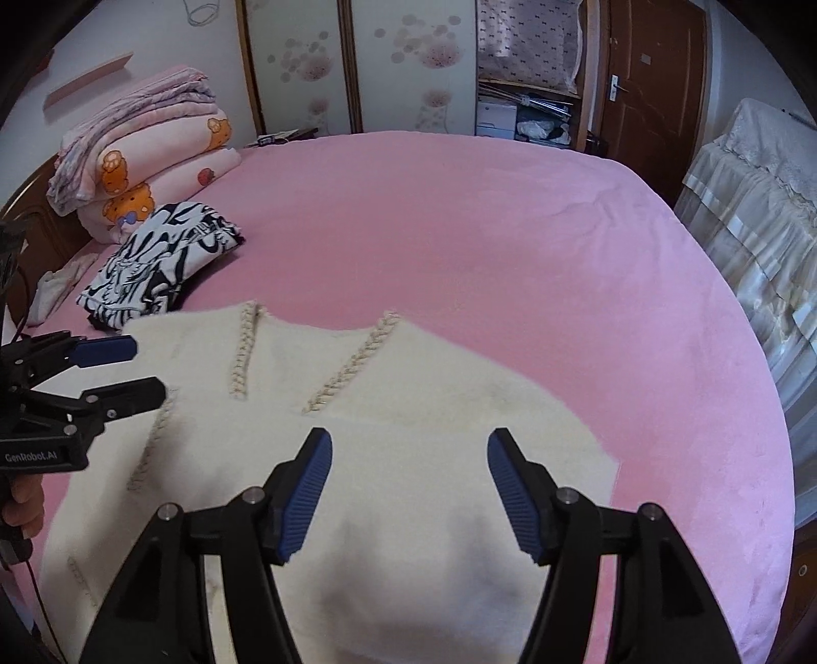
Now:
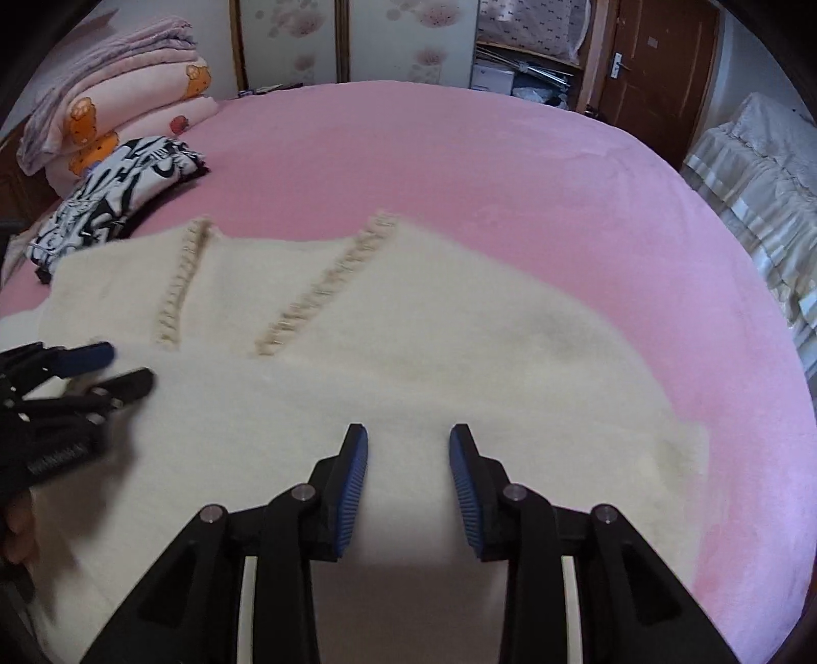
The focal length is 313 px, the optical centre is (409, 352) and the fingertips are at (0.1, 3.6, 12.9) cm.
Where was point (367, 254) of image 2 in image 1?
[379, 344]
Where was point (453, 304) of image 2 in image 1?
[434, 379]
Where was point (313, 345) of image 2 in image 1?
[345, 404]
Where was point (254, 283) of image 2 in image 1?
[302, 360]
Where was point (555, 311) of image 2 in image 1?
[500, 382]
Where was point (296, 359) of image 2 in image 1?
[334, 413]
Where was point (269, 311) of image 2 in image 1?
[315, 381]
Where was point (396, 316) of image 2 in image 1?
[397, 388]
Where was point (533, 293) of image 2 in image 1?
[487, 371]
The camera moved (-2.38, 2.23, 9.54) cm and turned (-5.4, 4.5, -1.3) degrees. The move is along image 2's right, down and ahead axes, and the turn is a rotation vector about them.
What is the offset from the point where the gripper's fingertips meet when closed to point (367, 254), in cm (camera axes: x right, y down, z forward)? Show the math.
Same point in image 1: (379, 344)
Lens distortion: too large to triangulate
Depth by eye ≈ 17.4 cm
Right of the camera ≈ -2.5 cm
Down from the camera ≈ -5.7 cm
Offset = (right, down, depth) − fingertips = (-2.5, -5.7, 17.4) − (0.1, 3.6, 12.9) = (-2.6, -9.3, 4.5) cm
Between the fingers? no
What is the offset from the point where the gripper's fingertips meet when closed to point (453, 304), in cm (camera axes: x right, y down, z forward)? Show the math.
Same point in image 1: (434, 379)
Lens distortion: small
With the camera's turn undone = (434, 379) rotated by (5.4, -4.5, 1.3) degrees = (409, 350)
Parallax in y = 350 − 304 = 46 px
Pixels from centre = 350 − 352 = -2 px
Depth = (focal length × move down − pixels from centre × move ahead) / parallax = (313 × 2.23 − (-2) × 9.54) / 46 = (697.99 − (-19.08)) / 46 = 717.07 / 46 = 15.6 cm
Right of the camera = (x − centre x) × depth / focal length = (453 − 409) × 15.6 / 313 = 2.2 cm
Down from the camera = (y − centre y) × depth / focal length = (304 − 352) × 15.6 / 313 = -2.4 cm
Offset = (right, down, depth) − fingertips = (2.2, -2.4, 15.6) − (0.1, 3.6, 12.9) = (2.1, -6.0, 2.7) cm
Between the fingers? no
